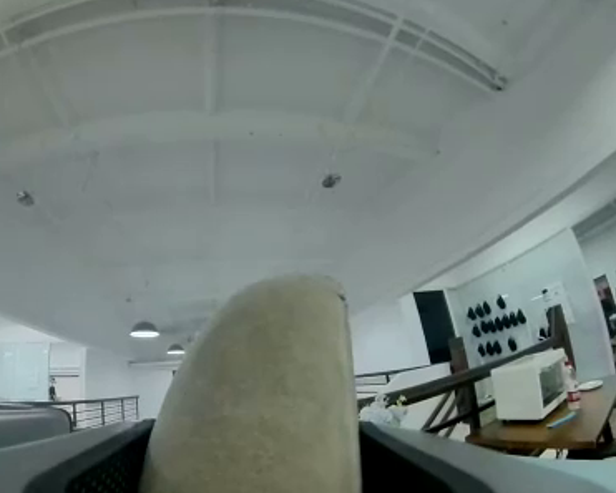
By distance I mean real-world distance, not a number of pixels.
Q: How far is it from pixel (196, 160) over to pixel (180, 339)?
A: It's about 5485 mm.
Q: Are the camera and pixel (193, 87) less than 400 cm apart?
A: Yes
